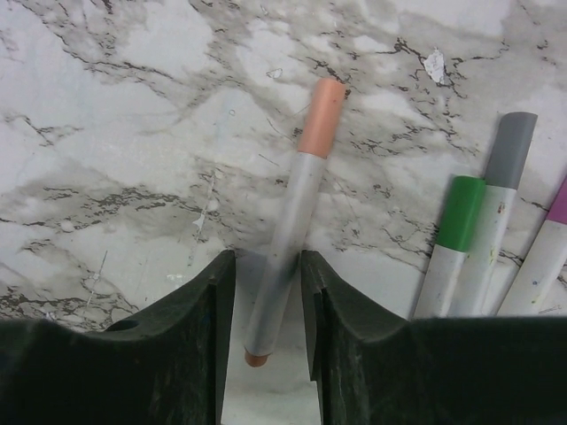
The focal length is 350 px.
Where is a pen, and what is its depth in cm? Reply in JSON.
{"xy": [314, 148], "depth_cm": 14.4}
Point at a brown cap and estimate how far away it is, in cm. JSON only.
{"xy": [322, 121], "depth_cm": 14.1}
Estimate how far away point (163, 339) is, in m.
0.06
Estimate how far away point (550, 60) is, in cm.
14.2
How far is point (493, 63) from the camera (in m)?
0.14
